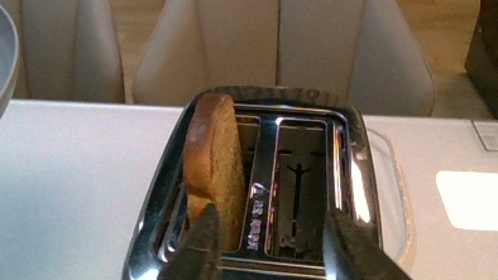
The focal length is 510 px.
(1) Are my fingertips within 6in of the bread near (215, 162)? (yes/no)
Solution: No
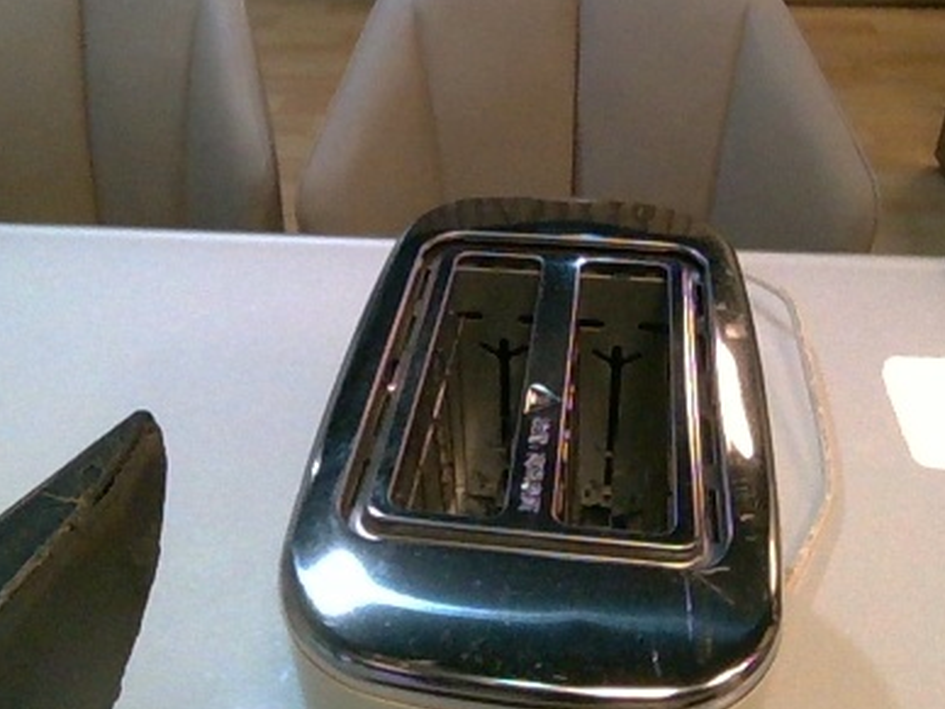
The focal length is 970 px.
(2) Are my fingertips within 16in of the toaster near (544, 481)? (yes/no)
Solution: Yes
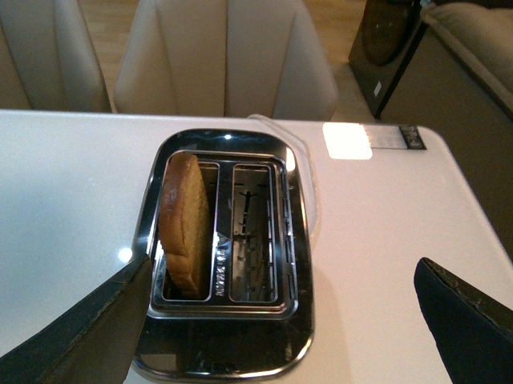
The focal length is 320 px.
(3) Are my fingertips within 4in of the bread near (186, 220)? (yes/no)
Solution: No
